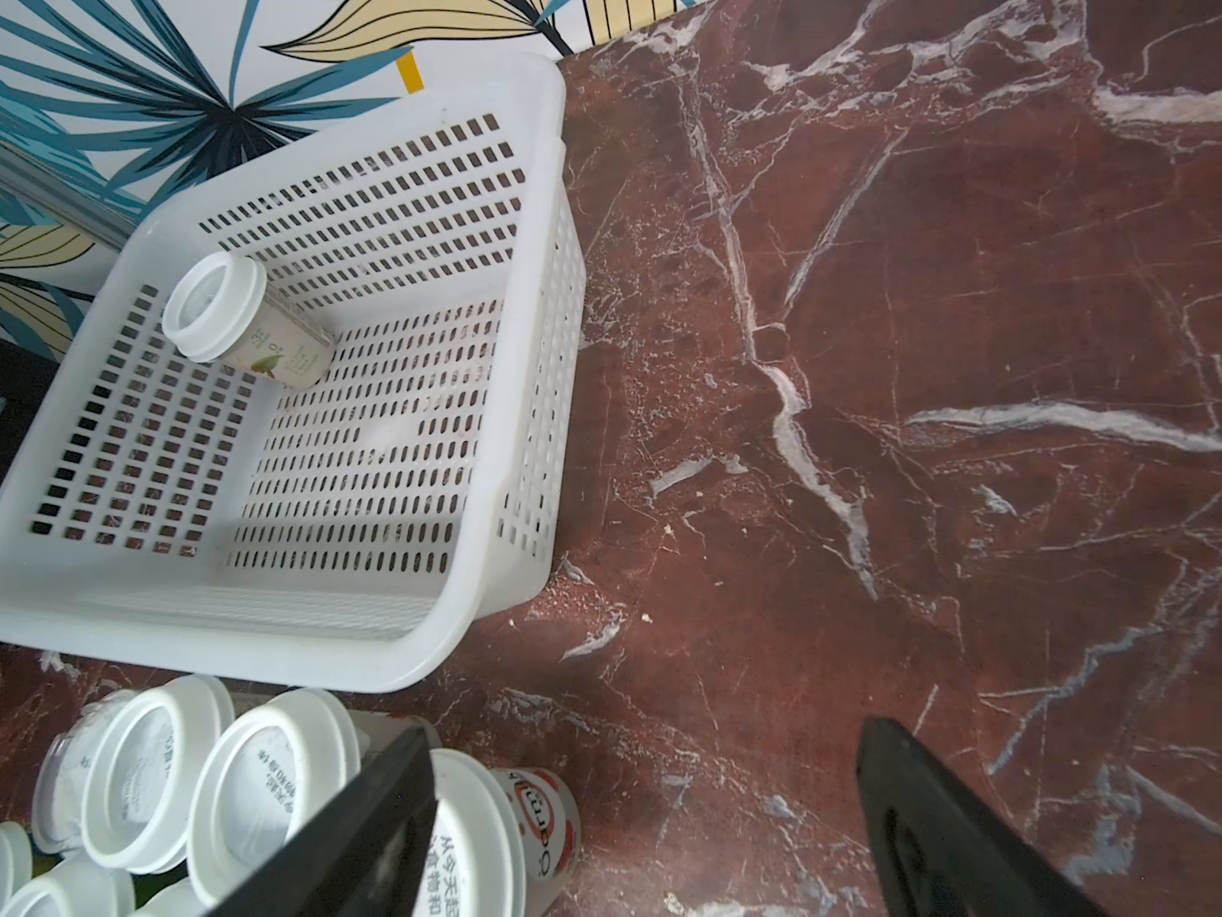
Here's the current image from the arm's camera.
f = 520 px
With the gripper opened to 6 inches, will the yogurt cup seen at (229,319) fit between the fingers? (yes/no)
yes
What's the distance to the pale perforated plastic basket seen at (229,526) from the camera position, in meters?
0.371 meters
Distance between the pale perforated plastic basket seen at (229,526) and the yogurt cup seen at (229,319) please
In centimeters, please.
14.2 centimeters
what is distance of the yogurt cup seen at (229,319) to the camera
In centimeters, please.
32.3 centimeters
